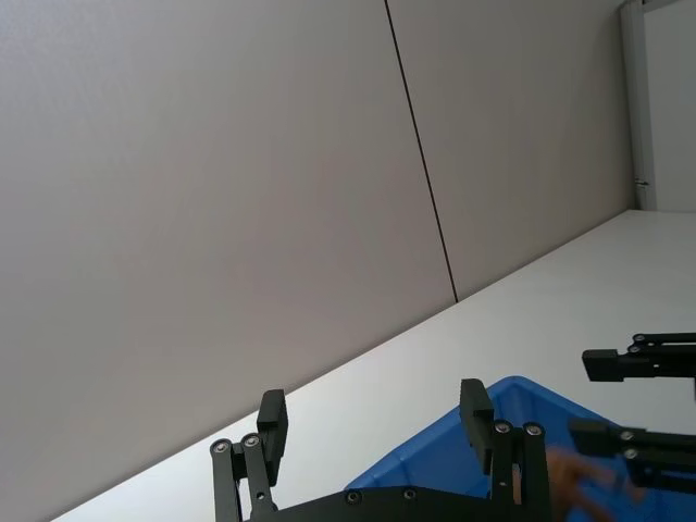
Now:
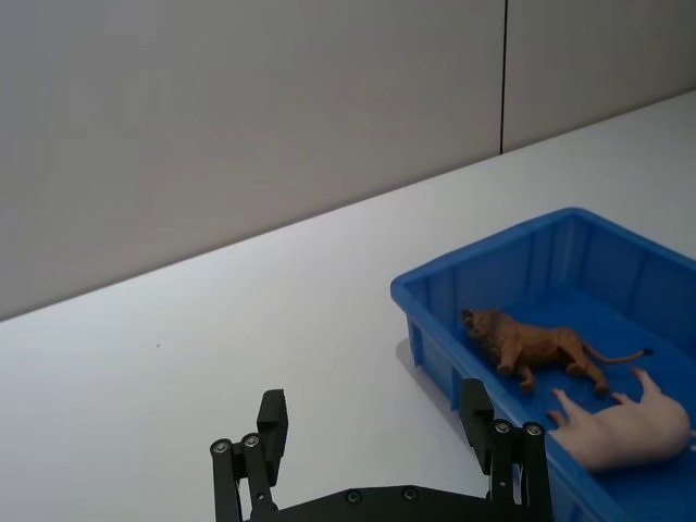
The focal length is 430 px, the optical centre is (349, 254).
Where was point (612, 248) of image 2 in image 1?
[557, 417]
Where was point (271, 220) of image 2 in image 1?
[239, 409]
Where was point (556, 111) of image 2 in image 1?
[499, 253]
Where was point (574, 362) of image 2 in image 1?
out of view
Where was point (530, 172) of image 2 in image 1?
[485, 318]
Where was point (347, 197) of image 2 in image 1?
[313, 371]
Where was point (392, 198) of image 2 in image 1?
[357, 365]
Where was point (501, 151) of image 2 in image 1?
[456, 299]
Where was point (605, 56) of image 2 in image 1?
[529, 200]
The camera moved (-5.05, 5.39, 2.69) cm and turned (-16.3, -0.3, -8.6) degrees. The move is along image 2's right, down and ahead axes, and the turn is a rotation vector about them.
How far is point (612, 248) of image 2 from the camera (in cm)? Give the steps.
Same point in image 1: (557, 417)
Lens distortion: small
With the camera's turn undone = (557, 417) rotated by (16.3, 0.3, 8.6) degrees = (529, 315)
Shift in x = 529 - 612 = -83 px
Pixels from centre = 529 - 349 = 180 px
Depth = (focal length * move right - pixels from centre * move ahead) / shift = (430 * (-5.05) - 180 * 2.69) / (-83) = (-2171.5 - 484.2) / (-83) = -2655.7 / (-83) = 32.0 cm
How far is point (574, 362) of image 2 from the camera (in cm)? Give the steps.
Same point in image 1: out of view, so can't triangulate
Depth by eye ~ 28.4 cm
